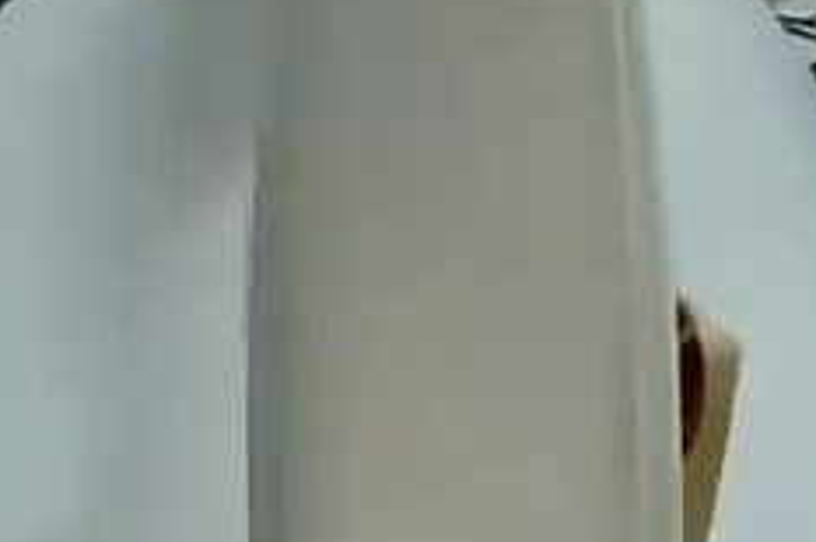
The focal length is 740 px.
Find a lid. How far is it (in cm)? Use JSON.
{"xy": [453, 428], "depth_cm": 9.5}
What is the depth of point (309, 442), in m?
0.096
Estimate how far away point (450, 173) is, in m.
0.102
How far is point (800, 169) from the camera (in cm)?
43.1
